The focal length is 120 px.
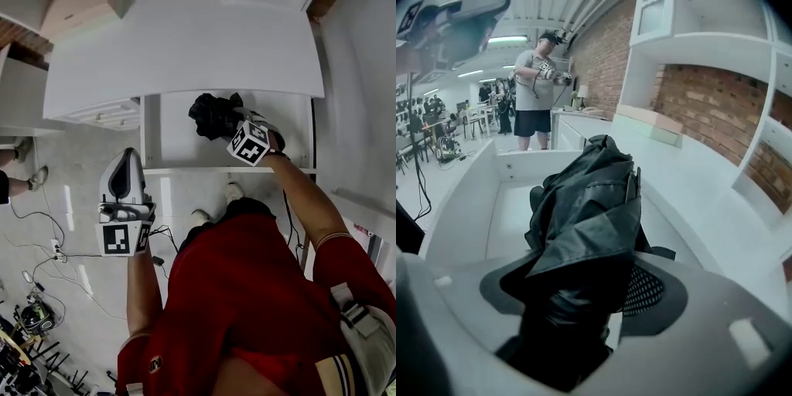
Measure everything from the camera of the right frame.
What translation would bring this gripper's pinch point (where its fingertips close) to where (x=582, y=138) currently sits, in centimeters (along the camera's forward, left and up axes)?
(20.5, 1.2, 22.3)

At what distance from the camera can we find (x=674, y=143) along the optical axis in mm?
570

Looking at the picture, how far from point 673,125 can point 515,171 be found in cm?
72.6

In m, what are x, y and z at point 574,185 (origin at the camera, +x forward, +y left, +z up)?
(0.095, 0.016, 0.011)

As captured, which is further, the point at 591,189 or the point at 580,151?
the point at 580,151

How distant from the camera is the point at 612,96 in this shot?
1.060 metres

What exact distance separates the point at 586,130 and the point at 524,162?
21.5 centimetres

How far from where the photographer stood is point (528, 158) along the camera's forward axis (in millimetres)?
259

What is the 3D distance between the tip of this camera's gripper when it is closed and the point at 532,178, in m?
0.264

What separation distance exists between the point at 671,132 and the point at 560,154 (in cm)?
59.6

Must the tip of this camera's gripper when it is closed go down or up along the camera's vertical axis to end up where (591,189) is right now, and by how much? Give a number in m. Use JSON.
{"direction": "up", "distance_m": 0.057}

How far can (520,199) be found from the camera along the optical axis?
0.789 feet

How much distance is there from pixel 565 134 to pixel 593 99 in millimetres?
1523

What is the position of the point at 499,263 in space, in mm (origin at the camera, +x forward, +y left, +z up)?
(59, 63, -46)

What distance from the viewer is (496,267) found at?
5.4 cm

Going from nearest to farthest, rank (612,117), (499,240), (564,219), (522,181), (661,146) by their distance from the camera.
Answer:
(564,219) < (499,240) < (522,181) < (661,146) < (612,117)

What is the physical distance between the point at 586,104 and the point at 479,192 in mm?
2049

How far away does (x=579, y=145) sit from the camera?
0.327m

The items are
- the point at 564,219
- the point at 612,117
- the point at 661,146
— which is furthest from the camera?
the point at 612,117

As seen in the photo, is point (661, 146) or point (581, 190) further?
point (661, 146)

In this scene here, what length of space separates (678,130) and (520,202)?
2.639 ft

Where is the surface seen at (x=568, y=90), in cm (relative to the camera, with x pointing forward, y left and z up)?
(188.3, 49.6, 226.7)

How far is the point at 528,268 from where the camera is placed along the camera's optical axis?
0.069 m

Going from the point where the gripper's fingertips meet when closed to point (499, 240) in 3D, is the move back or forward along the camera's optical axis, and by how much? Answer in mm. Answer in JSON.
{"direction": "forward", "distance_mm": 57}

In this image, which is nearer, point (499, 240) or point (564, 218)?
point (564, 218)

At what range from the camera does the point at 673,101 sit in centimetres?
56.1

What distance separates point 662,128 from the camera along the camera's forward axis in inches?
18.61
